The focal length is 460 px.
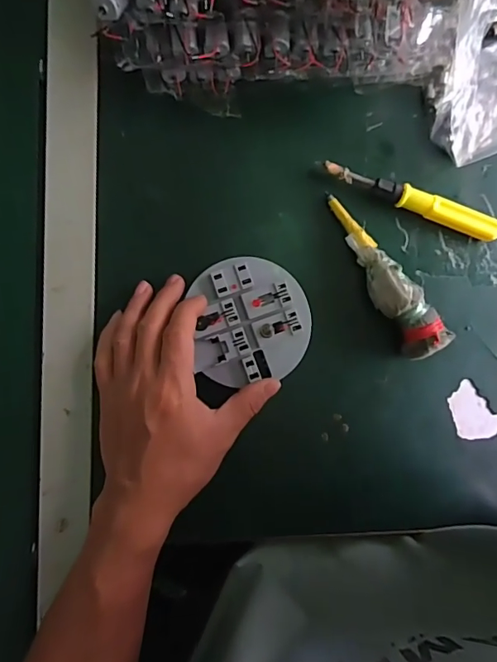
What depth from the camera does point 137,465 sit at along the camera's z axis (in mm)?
321

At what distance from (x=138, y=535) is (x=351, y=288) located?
0.833ft

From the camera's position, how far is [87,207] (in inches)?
14.51

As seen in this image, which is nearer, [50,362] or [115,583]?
[115,583]

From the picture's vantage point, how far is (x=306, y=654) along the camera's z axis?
0.292 metres

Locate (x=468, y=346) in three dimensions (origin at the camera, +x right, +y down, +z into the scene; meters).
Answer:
(0.191, 0.014, 0.402)

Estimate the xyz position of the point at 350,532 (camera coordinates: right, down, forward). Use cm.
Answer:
(9.1, 18.1, 41.7)

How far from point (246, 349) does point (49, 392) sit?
0.525 feet

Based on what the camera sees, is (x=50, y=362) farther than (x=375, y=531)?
No

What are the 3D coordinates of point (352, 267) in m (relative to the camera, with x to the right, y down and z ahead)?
(0.089, -0.055, 0.394)

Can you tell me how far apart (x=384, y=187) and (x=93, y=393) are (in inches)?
11.49

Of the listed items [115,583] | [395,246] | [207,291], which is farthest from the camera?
[395,246]

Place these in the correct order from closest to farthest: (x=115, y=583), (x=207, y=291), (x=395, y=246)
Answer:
(x=115, y=583)
(x=207, y=291)
(x=395, y=246)

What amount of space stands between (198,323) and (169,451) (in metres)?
0.099

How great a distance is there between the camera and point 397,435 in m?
0.401

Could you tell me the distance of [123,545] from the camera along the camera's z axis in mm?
313

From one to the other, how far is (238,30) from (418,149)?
182 millimetres

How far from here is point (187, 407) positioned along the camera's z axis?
1.048 ft

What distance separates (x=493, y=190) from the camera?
1.340 feet

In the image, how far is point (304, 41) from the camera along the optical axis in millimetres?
341

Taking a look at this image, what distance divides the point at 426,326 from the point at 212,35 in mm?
271

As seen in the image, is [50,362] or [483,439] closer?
[50,362]

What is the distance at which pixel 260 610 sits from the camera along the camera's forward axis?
0.323m
